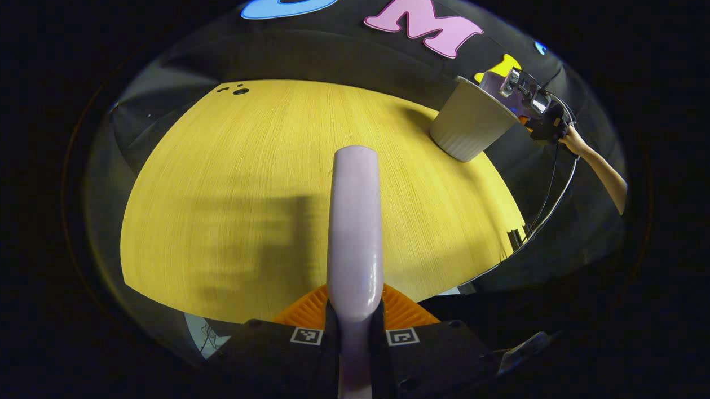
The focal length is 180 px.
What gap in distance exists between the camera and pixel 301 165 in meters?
0.284

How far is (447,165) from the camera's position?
0.423 m

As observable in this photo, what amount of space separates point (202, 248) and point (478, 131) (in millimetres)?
616

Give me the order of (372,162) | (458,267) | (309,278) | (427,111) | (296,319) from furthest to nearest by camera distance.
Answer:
(427,111) → (458,267) → (309,278) → (372,162) → (296,319)

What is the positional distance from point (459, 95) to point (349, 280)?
51.6 centimetres

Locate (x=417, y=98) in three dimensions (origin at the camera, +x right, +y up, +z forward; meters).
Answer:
(0.251, 0.462, 0.591)

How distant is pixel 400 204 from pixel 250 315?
294 mm

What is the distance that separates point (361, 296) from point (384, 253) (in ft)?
0.513

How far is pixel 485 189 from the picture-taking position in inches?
17.11

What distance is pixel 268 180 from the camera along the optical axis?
25.0 centimetres

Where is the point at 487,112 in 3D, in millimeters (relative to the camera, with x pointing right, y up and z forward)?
(324, 242, 301)

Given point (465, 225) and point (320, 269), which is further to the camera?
point (465, 225)

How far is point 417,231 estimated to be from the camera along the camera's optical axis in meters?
0.280

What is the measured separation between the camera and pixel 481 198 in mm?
404

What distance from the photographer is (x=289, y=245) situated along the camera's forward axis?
21.0cm

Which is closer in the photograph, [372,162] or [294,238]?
[372,162]

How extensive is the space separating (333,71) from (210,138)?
464 millimetres

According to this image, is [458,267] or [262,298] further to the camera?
[458,267]

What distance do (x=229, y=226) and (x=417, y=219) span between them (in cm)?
29.1

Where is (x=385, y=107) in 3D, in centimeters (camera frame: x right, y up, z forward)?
(9.7, 33.0, 49.9)

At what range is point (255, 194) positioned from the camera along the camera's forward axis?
23.2cm

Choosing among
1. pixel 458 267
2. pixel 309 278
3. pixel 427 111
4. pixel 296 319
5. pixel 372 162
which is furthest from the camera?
pixel 427 111

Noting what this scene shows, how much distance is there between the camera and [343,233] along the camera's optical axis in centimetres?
11.2
